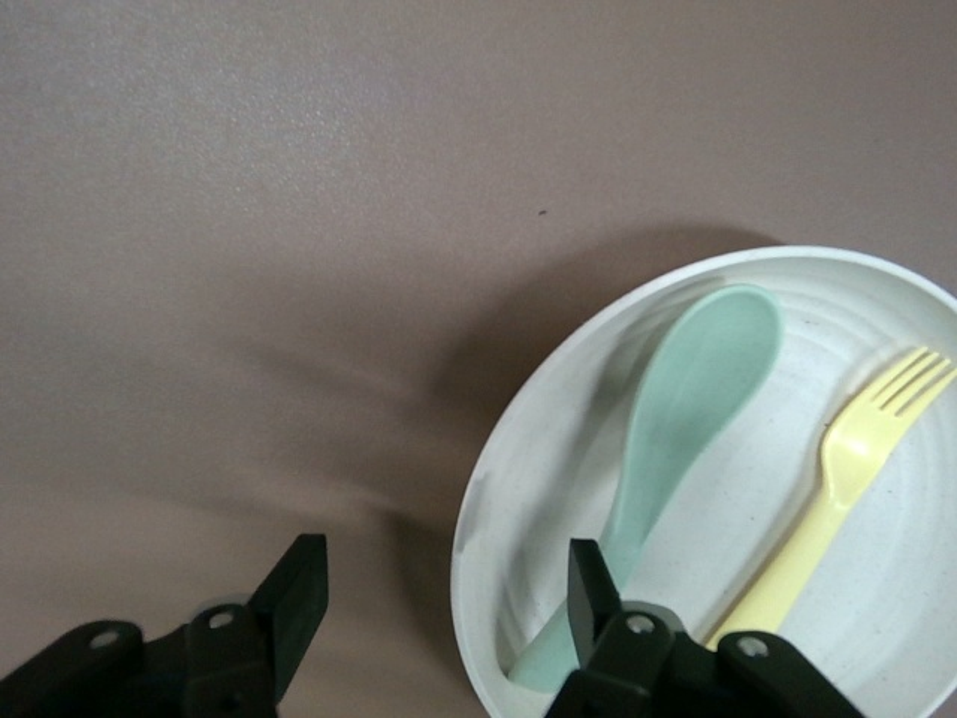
<question>Suppose the spoon at (712, 359) gets towed away from the fork at (875, 419). Which side of the spoon at (712, 359) is at the back, left or right?</question>
<answer>right</answer>
<question>To bring the spoon at (712, 359) horizontally closer to the fork at (875, 419), is moving it leftward in the image the wrong way?</question>
<answer>yes</answer>
